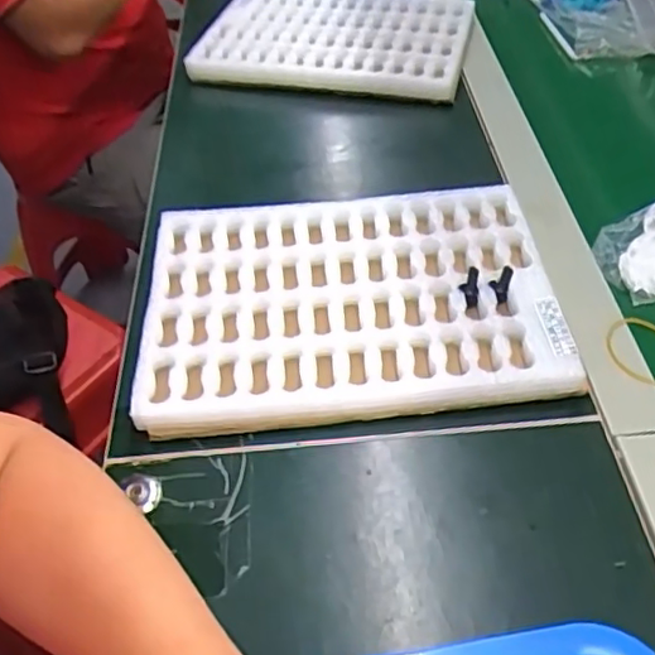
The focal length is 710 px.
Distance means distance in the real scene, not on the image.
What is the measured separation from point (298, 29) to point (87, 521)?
579 mm

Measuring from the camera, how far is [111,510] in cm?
33.6

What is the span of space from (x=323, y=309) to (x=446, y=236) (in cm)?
10.6

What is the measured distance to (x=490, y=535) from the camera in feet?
1.239

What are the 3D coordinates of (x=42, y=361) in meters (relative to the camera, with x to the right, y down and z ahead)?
(-0.300, 0.036, 0.749)

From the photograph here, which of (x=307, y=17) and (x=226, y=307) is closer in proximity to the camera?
(x=226, y=307)

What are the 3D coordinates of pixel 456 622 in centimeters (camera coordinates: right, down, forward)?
(6.4, 14.7, 35.3)

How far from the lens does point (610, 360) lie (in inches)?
17.84

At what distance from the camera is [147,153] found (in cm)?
100.9

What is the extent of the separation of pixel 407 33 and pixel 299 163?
21.3 cm

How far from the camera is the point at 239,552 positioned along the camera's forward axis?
38.4 centimetres

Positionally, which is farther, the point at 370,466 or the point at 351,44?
the point at 351,44

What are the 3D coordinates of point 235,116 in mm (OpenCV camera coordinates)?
(-92, -211, 704)

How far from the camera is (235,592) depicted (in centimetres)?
36.8

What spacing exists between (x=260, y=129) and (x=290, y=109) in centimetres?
4.2

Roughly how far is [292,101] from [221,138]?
80 mm

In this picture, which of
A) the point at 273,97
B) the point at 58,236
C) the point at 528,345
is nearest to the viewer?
the point at 528,345

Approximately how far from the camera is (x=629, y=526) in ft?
1.233

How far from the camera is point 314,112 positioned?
686mm

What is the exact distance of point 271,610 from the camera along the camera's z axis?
0.360m

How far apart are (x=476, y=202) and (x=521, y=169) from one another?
0.182 m

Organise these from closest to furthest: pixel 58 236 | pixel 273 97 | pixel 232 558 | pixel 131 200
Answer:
pixel 232 558 → pixel 273 97 → pixel 131 200 → pixel 58 236

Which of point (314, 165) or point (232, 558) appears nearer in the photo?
point (232, 558)
